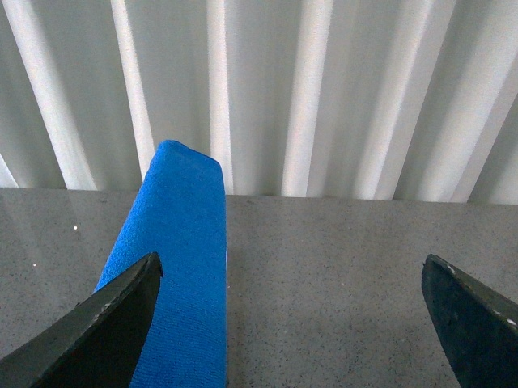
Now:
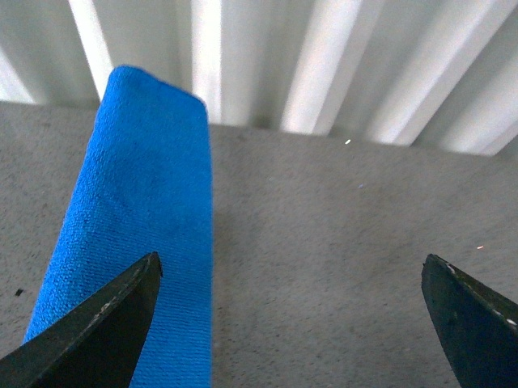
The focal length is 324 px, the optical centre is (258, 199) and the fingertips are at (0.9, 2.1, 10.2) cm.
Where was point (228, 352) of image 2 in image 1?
[243, 343]
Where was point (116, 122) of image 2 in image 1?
[160, 170]
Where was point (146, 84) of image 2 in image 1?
[181, 149]
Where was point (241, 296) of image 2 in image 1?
[253, 304]
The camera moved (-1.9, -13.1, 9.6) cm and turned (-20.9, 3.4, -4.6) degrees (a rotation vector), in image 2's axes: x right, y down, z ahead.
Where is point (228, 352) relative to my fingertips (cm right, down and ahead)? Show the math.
Match in image 1: (243, 343)
Lens distortion: small
Without the rotation = (243, 343) rotated by (20.9, -3.4, 4.6) degrees = (219, 215)
Shift in y = 215 - 352 = -137 px
Pixels from centre = 215 - 199 = 16 px
Depth = (focal length × move down - pixels from centre × move ahead) / shift = (324 × (-13.1) - 16 × 9.6) / (-137) = (-4244.4 - 153.6) / (-137) = -4398 / (-137) = 32.1 cm
Right of the camera = (x - centre x) × depth / focal length = (228 - 258) × 32.1 / 324 = -3.0 cm
Down from the camera = (y - centre y) × depth / focal length = (352 - 199) × 32.1 / 324 = 15.2 cm
Offset = (right, down, depth) - fingertips = (-3.0, 15.2, 32.1) - (0.9, 2.1, 10.2) = (-3.9, 13.1, 21.9) cm
Is that point where the fingertips would close? no
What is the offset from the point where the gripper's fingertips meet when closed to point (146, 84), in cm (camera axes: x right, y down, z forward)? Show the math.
Match in image 1: (181, 149)
Lens distortion: small
Without the rotation = (181, 149) rotated by (20.9, -3.4, 4.6) degrees = (158, 4)
Shift in y = 4 - 84 = -80 px
Pixels from centre = 4 - 199 = -195 px
Depth = (focal length × move down - pixels from centre × move ahead) / shift = (324 × (-13.1) - (-195) × 9.6) / (-80) = (-4244.4 - (-1872)) / (-80) = -2372.4 / (-80) = 29.7 cm
Right of the camera = (x - centre x) × depth / focal length = (146 - 258) × 29.7 / 324 = -10.3 cm
Down from the camera = (y - centre y) × depth / focal length = (84 - 199) × 29.7 / 324 = -10.5 cm
Offset = (right, down, depth) - fingertips = (-10.3, -10.5, 29.7) - (0.9, 2.1, 10.2) = (-11.2, -12.6, 19.5) cm
Is that point where the fingertips would close? no
